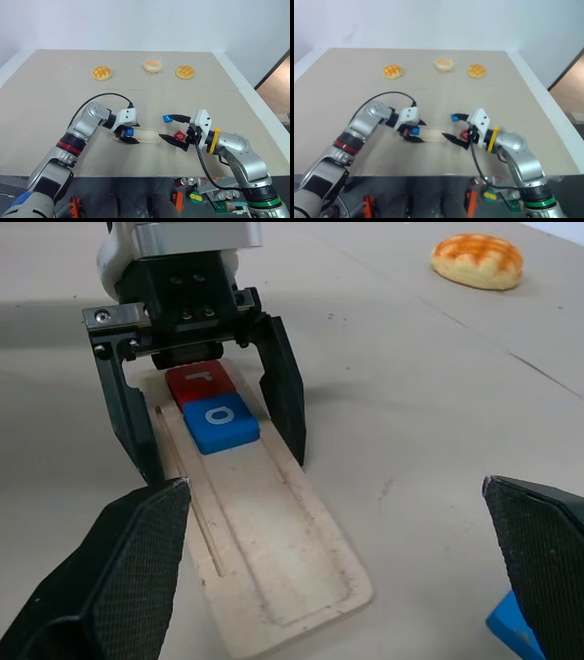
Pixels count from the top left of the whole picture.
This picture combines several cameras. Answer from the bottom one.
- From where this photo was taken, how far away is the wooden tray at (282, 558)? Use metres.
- 0.172 metres
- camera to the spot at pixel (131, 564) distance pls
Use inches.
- 2.6 inches
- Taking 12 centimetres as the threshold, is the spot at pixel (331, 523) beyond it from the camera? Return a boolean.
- true
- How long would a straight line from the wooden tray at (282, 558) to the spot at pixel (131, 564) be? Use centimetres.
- 11.1 centimetres
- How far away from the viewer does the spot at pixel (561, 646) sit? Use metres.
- 0.072 metres
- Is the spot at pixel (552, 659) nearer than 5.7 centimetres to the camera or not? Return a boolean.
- false
